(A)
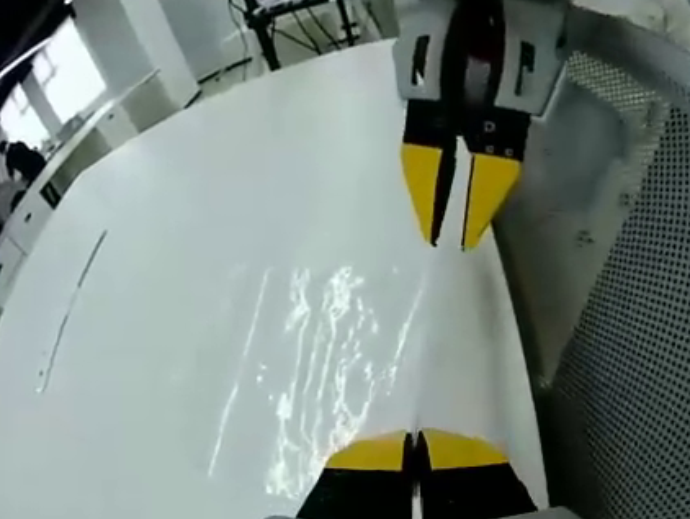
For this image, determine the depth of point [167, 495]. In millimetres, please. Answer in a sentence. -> Point [167, 495] has a depth from the camera of 195 mm.
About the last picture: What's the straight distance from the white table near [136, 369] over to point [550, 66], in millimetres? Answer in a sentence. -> Between the white table near [136, 369] and point [550, 66], the distance is 387 mm.
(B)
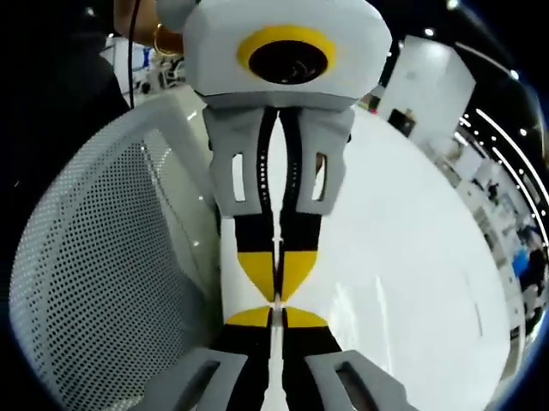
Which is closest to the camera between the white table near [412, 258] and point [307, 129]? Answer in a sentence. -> Of the white table near [412, 258] and point [307, 129], the camera is closer to point [307, 129].
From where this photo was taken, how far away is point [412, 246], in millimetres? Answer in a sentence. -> Looking through the camera, point [412, 246] is about 281 mm away.
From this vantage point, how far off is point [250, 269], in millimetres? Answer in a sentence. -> Point [250, 269] sits 113 mm from the camera.
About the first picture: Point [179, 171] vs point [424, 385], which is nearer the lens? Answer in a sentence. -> For point [179, 171] versus point [424, 385], closer to the camera is point [424, 385].
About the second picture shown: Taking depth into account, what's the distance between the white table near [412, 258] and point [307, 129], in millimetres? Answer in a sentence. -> The segment joining the white table near [412, 258] and point [307, 129] has a length of 319 mm.
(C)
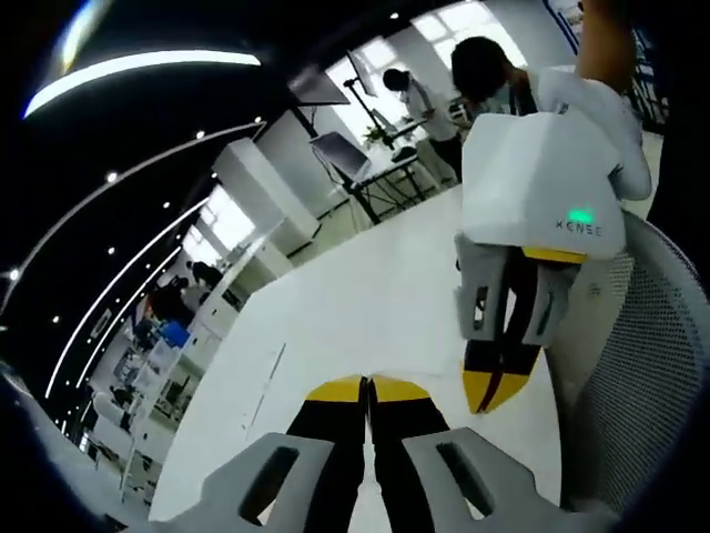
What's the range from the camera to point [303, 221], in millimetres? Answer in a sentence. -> Point [303, 221] is at a depth of 4695 mm.
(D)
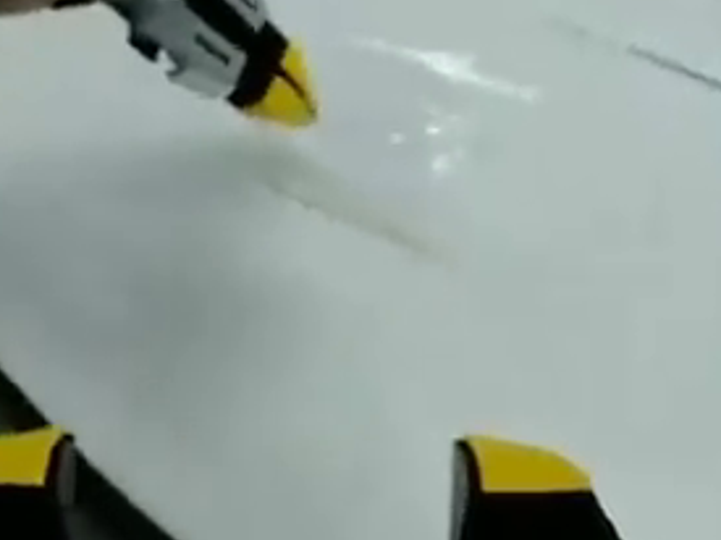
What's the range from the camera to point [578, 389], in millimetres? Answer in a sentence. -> From the viewpoint of this photo, point [578, 389] is 253 mm away.
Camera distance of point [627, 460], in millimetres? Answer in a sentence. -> Point [627, 460] sits 228 mm from the camera.
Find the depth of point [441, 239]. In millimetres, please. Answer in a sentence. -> In this image, the depth of point [441, 239] is roughly 313 mm.
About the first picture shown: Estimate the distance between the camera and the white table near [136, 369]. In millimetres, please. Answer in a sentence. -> The white table near [136, 369] sits 284 mm from the camera.
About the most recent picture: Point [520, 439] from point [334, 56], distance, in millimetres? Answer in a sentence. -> From point [520, 439] to point [334, 56] it is 347 mm.
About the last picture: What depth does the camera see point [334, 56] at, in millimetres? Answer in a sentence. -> Along the camera's viewing axis, point [334, 56] is 449 mm out.
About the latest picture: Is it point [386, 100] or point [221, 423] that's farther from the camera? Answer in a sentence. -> Of point [386, 100] and point [221, 423], the camera is farther from point [386, 100].
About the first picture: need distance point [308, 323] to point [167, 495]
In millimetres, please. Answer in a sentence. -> The distance of point [308, 323] from point [167, 495] is about 184 mm.
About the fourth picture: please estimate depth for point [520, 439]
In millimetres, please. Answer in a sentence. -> The range from the camera to point [520, 439] is 236 mm.
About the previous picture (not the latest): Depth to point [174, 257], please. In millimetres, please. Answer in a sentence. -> The camera's distance to point [174, 257] comes out to 5056 mm.
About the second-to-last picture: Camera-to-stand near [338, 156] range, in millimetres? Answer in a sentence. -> The stand near [338, 156] is at a depth of 869 mm.
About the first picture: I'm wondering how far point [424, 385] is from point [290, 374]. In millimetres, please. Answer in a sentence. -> In the real scene, point [290, 374] and point [424, 385] are separated by 93 mm, point to point.
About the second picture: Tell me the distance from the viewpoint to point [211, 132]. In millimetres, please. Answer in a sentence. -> Point [211, 132] is at a depth of 82 mm.
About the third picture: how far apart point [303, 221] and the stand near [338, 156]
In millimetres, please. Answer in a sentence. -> distance from point [303, 221] to the stand near [338, 156] is roughly 4013 mm
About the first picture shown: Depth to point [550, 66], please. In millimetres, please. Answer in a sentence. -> Along the camera's viewing axis, point [550, 66] is 111 mm out.
